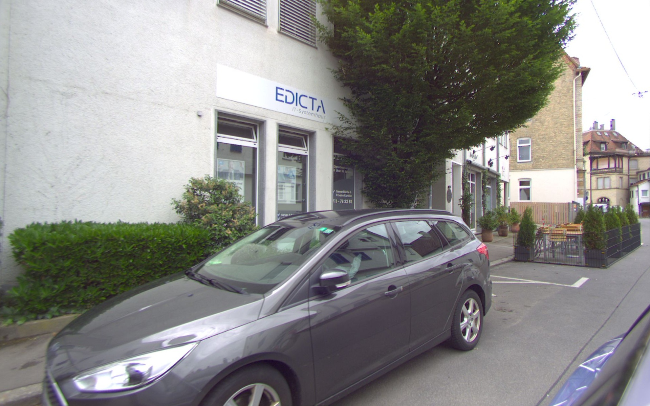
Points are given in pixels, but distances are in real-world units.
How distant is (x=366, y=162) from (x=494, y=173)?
39.0ft

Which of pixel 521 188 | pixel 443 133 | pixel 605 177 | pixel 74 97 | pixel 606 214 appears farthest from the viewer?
pixel 605 177

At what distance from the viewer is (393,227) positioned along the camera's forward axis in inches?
123

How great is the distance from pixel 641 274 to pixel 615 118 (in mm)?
78528

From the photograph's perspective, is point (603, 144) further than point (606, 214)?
Yes

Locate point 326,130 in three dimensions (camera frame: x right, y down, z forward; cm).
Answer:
(14, -159, 811)

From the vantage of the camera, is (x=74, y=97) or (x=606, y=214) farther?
(x=606, y=214)

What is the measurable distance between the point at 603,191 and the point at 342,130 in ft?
231

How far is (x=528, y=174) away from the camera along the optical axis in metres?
27.9

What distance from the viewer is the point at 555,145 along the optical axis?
88.8ft

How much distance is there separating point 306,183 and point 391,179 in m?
2.03

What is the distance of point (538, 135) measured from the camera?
27.6 m

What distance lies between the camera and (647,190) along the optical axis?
53.4 metres

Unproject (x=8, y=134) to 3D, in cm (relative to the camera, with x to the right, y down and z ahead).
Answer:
(-406, -81, 437)

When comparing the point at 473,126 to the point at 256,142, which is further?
the point at 473,126

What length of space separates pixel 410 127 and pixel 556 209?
829 inches

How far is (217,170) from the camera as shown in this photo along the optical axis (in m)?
6.22

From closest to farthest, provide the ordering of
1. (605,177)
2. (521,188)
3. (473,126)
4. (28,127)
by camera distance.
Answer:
(28,127) < (473,126) < (521,188) < (605,177)

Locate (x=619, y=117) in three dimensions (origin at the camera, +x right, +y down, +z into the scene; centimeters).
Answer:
(5744, -1509, 6462)

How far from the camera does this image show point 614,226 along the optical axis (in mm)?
9738

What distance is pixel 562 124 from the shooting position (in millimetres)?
26848

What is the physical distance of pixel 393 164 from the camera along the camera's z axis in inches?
318

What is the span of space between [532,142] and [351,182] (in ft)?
84.4
